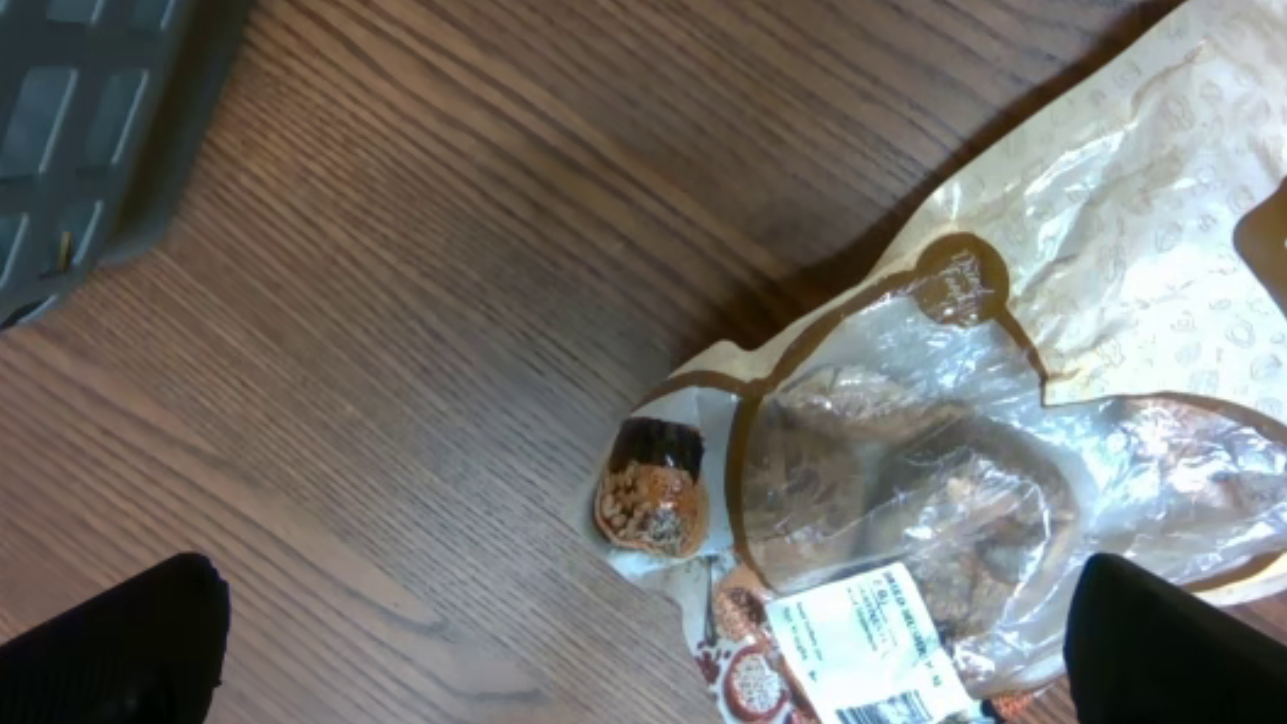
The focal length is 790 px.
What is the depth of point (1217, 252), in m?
0.172
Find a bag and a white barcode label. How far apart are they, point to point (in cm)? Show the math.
Bag: pixel (998, 442), depth: about 19.5 cm
White barcode label: pixel (876, 674), depth: about 20.9 cm
Gap in the image plane: about 6.9 cm
Depth gap = 20.9 - 19.5 = 1.4 cm
Distance = sqrt(gap in the image plane^2 + depth gap^2) = sqrt(6.9^2 + 1.4^2) = 7.0 cm
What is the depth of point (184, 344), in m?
0.265
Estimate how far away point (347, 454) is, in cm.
26.1
